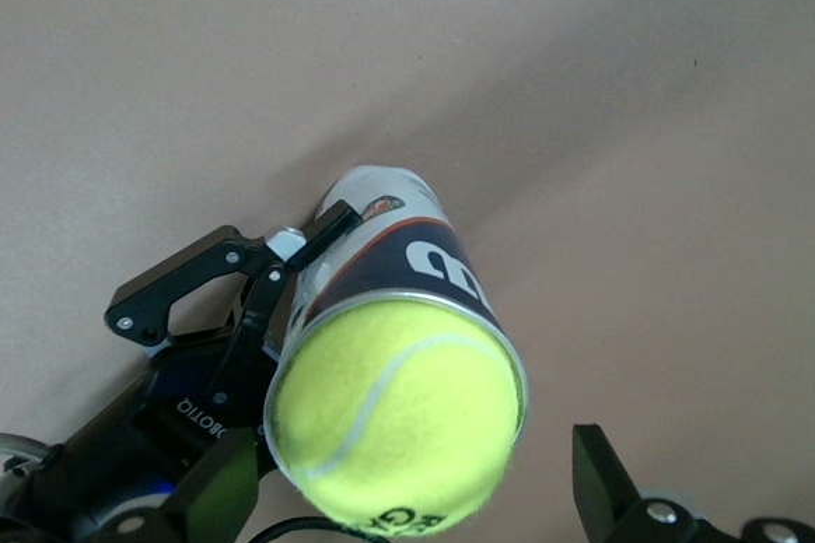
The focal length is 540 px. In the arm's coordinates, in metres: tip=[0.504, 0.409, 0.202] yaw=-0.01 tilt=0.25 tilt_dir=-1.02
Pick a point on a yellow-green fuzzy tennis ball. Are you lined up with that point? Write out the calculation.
Yellow-green fuzzy tennis ball: at (396, 421)
Going straight down, the gripper lands at: (415, 435)
Error right in the picture ≈ -0.006 m
Error up in the picture ≈ 0.021 m
Picture right, in the arm's axes = (cos(yaw), sin(yaw)) = (cos(-0.01), sin(-0.01)) = (1.000, -0.010)
Picture up, in the arm's axes = (-sin(yaw), cos(yaw)) = (0.010, 1.000)
Move = error right × picture right + error up × picture up = -0.006 × (1.000, -0.010) + 0.021 × (0.010, 1.000) = (-0.006, 0.021) m
Target = tip + move = (0.504, 0.409) + (-0.006, 0.021) = (0.498, 0.430) m
Length of the move = √((-0.006)² + 0.021²) = 0.022 m
Lined up (within 0.02 m)? 0.022 ≥ 0.02, so no
